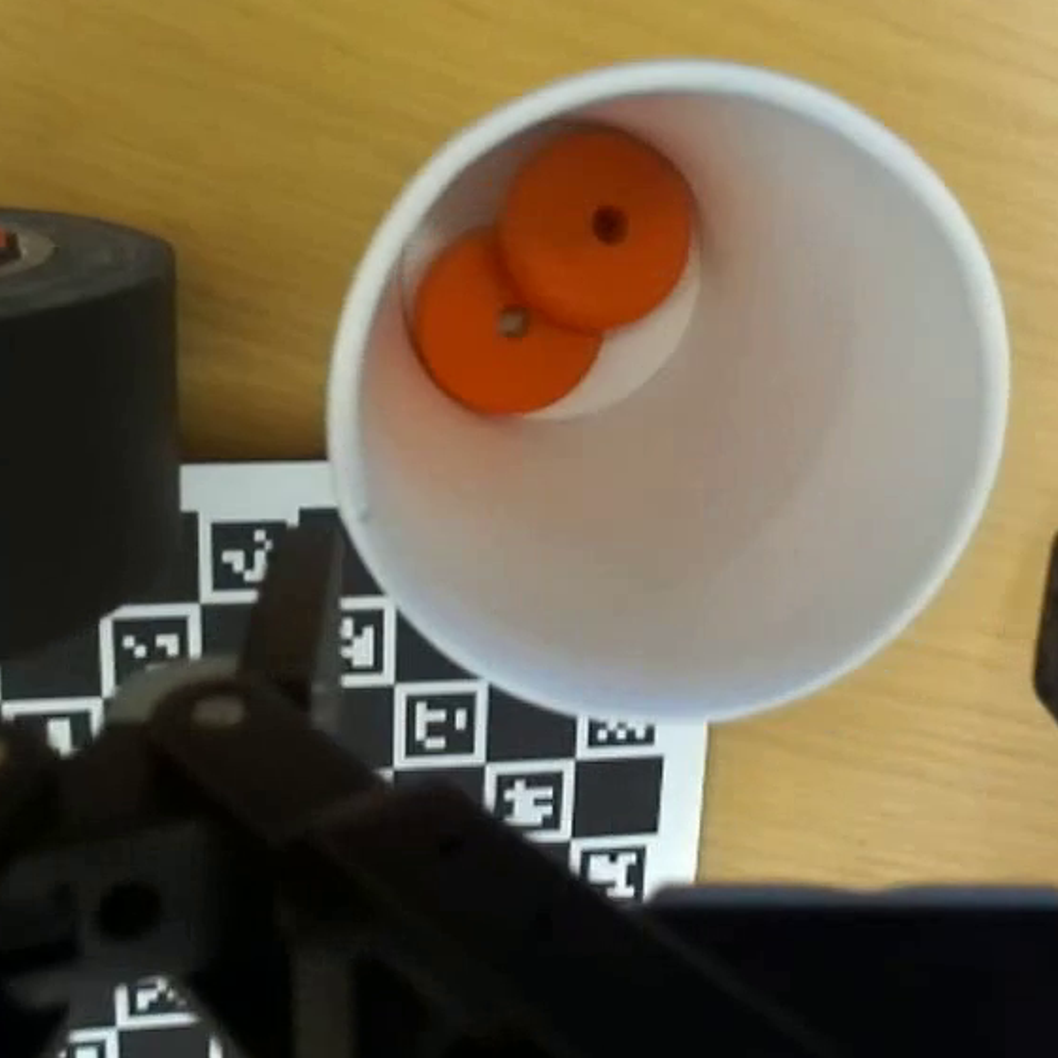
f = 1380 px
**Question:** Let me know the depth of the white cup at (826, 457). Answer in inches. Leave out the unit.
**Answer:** 8.5

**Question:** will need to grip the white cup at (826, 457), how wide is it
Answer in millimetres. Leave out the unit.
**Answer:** 87

